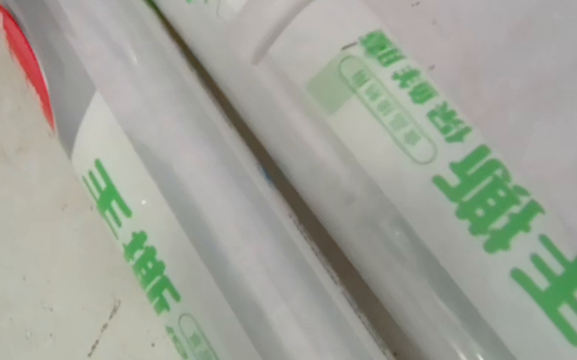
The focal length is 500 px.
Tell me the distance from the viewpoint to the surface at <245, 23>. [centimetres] Close to 13.1 centimetres.
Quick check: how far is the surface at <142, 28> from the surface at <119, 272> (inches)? roughly 3.3 inches
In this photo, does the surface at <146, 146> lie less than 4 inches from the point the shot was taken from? No.
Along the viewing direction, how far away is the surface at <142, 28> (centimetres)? Estimated at 14.2 centimetres.
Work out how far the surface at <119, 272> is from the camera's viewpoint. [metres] Its depth is about 0.178 metres.
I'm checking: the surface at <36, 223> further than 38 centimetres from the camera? No.
